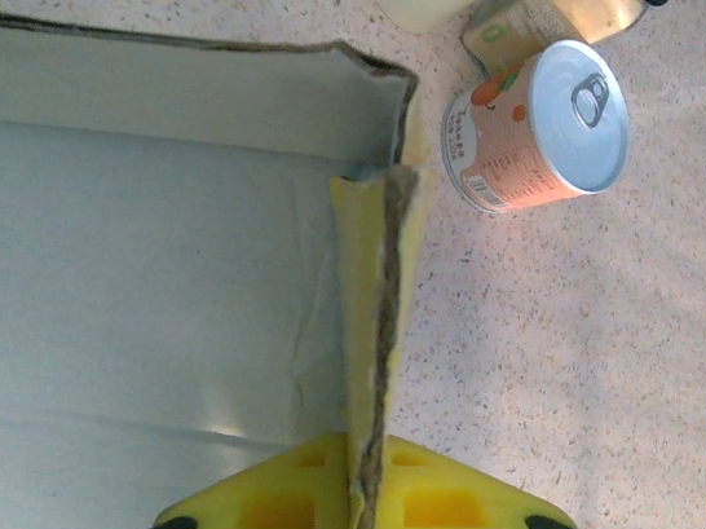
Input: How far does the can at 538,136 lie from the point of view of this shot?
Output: About 23 centimeters.
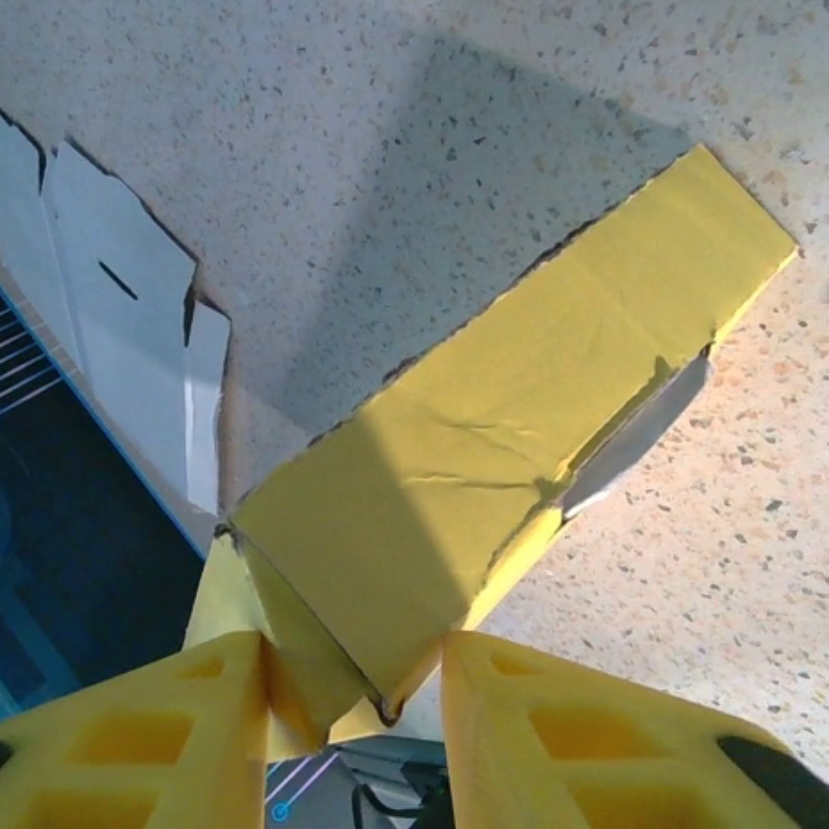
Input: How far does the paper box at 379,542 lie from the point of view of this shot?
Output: About 9 centimeters.
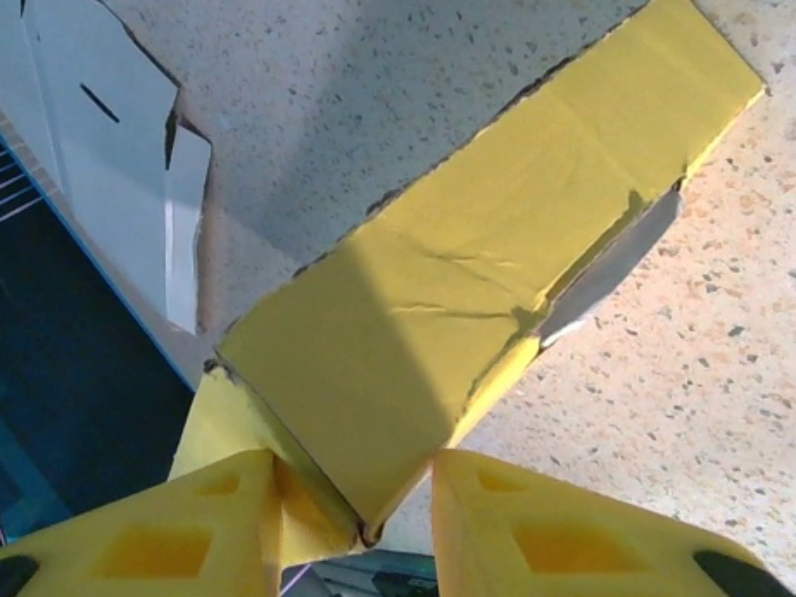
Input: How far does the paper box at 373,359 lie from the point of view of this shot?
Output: About 9 centimeters.
